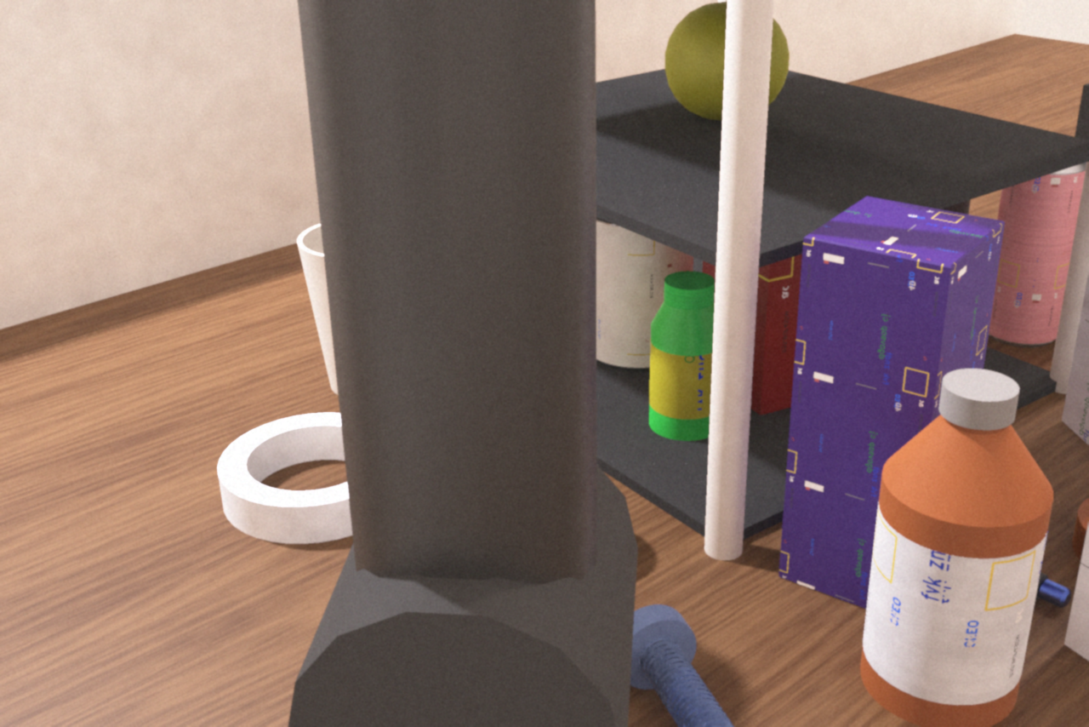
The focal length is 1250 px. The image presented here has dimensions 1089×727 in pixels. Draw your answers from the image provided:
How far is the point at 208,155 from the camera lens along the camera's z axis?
1.037 metres

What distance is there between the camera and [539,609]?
13.80 inches

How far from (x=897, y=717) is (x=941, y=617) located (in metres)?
0.061

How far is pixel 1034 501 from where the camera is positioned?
509 mm

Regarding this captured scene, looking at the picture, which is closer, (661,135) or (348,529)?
(348,529)

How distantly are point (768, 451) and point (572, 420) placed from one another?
16.90 inches

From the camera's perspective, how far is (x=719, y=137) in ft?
2.620

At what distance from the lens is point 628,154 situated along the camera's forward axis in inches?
30.27

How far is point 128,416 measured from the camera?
82.9 centimetres

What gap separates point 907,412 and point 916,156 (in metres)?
0.240

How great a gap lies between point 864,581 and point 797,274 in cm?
21.6

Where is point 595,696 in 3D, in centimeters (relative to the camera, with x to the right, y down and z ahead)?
(1.4, 9.2, 34.6)

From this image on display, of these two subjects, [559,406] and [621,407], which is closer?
[559,406]

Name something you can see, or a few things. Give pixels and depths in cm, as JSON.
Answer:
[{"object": "can", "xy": [1034, 257], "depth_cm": 86.3}]

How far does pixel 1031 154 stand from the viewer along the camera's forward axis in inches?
29.59

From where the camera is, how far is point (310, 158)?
1.105 meters

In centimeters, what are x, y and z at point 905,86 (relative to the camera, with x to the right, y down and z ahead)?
(45.9, -35.2, 159.5)

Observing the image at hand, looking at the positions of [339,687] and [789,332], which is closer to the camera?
[339,687]
